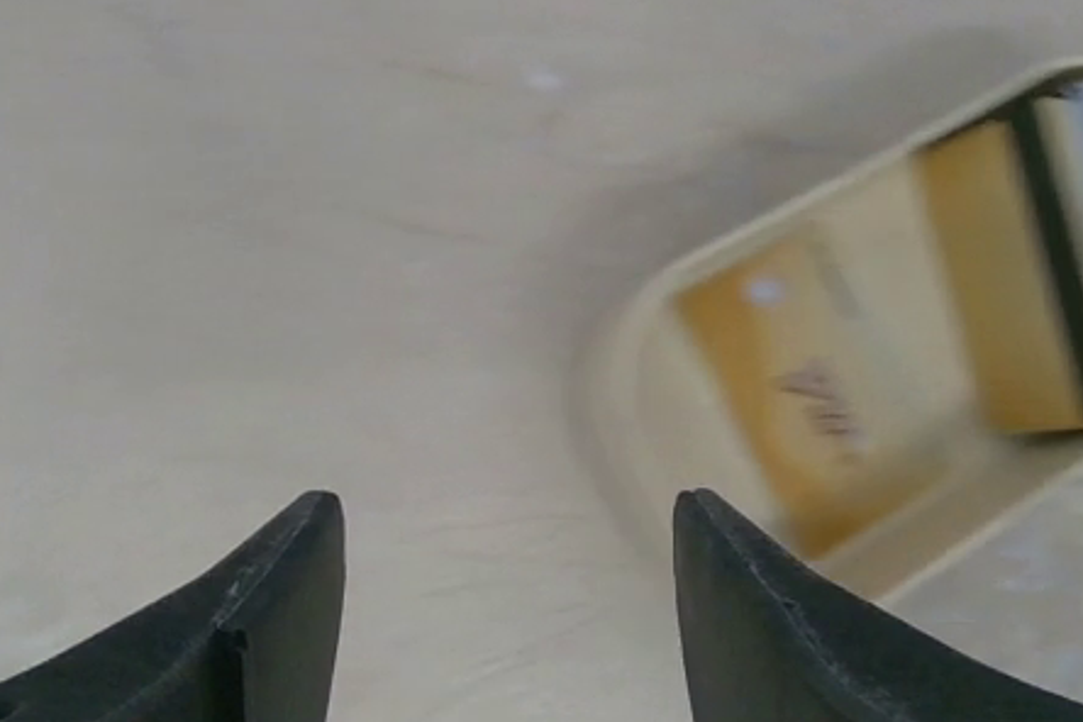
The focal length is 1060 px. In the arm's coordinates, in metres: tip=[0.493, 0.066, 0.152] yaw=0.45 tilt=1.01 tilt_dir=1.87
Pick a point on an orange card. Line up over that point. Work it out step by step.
Orange card: at (793, 374)
Spot straight below the gripper: (388, 507)
Error right in the image ~ 0.117 m
Error up in the image ~ 0.039 m
Image right, in the arm's axes = (cos(yaw), sin(yaw)) = (cos(0.45), sin(0.45)) = (0.900, 0.435)
Image up, in the arm's axes = (-sin(yaw), cos(yaw)) = (-0.435, 0.900)
Move = error right * image right + error up * image up = 0.117 * (0.900, 0.435) + 0.039 * (-0.435, 0.900) = (0.088, 0.086) m
New position = tip + move = (0.493, 0.066) + (0.088, 0.086) = (0.581, 0.152) m
Distance to move = sqrt(0.088**2 + 0.086**2) = 0.123 m
Lined up before the move (within 0.02 m)? 0.123 >= 0.02, so no
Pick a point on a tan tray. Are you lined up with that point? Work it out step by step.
Tan tray: at (635, 411)
Spot straight below the gripper: (388, 507)
Error right in the image ~ 0.070 m
Error up in the image ~ 0.027 m
Image right, in the arm's axes = (cos(yaw), sin(yaw)) = (cos(0.45), sin(0.45)) = (0.900, 0.435)
Image up, in the arm's axes = (-sin(yaw), cos(yaw)) = (-0.435, 0.900)
Move = error right * image right + error up * image up = 0.070 * (0.900, 0.435) + 0.027 * (-0.435, 0.900) = (0.051, 0.055) m
New position = tip + move = (0.493, 0.066) + (0.051, 0.055) = (0.544, 0.121) m
Distance to move = sqrt(0.051**2 + 0.055**2) = 0.075 m
Lined up (within 0.02 m)? 0.075 >= 0.02, so no
